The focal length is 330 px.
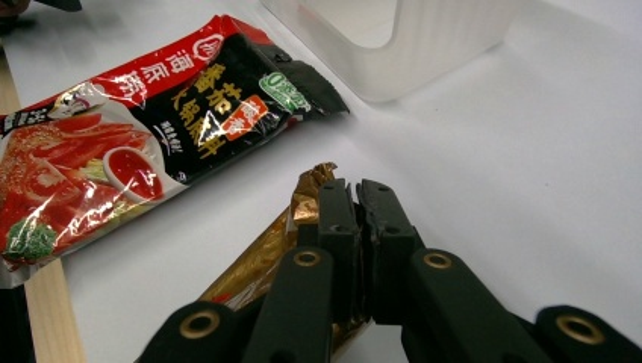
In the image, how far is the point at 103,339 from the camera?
0.572ft

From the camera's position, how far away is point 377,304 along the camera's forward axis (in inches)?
3.12

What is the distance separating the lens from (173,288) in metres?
0.185

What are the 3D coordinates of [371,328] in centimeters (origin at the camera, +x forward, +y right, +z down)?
(15.9, 2.5, 7.1)

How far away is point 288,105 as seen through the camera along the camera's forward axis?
208mm

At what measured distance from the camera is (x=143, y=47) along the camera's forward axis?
32.7 cm

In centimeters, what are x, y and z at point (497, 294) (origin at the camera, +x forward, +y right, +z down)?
(15.9, 8.7, 5.4)

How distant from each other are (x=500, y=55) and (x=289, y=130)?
0.169 m

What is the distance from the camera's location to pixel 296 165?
0.219 m

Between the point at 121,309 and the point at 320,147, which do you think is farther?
the point at 320,147

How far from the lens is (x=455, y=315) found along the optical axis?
0.179 ft

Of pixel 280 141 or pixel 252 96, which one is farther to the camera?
pixel 280 141

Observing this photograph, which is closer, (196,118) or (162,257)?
(162,257)

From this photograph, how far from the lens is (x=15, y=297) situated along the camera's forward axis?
0.196 metres

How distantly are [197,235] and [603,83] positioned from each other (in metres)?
0.283

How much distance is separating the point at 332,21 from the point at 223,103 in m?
0.145

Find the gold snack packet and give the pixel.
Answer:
(303,220)

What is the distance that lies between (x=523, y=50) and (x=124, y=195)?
293 mm
